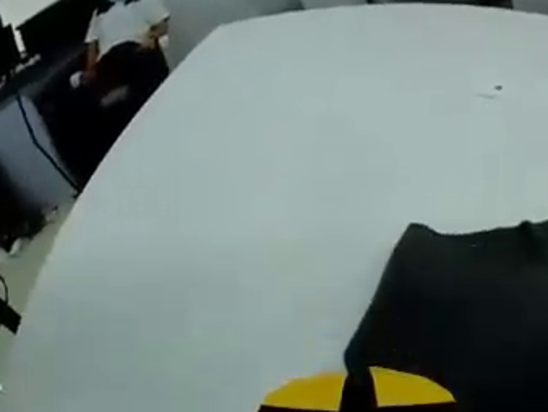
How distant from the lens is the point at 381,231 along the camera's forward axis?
215 millimetres

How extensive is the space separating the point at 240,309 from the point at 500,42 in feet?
1.99

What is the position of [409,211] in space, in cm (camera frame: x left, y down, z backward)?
(-9.1, 0.4, -22.1)

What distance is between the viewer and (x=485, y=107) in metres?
0.30

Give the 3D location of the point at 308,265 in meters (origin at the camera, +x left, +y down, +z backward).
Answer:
(-0.021, 0.036, -0.208)

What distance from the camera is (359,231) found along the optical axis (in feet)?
0.72

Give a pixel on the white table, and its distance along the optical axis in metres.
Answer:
(310, 154), 0.293 metres

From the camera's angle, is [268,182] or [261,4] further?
[261,4]

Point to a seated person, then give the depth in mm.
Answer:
[124,17], 1581 mm

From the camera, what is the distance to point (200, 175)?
307 millimetres

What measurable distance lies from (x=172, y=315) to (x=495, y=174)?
0.26 meters

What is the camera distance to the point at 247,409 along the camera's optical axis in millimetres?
151

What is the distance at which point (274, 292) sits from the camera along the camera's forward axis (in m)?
0.20

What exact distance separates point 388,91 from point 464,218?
0.679ft

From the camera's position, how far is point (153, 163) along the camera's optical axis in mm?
347

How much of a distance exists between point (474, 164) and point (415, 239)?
108mm

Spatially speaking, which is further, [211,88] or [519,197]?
[211,88]

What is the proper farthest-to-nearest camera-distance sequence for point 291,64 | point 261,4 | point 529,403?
point 261,4
point 291,64
point 529,403

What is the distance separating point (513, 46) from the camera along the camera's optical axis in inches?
17.82
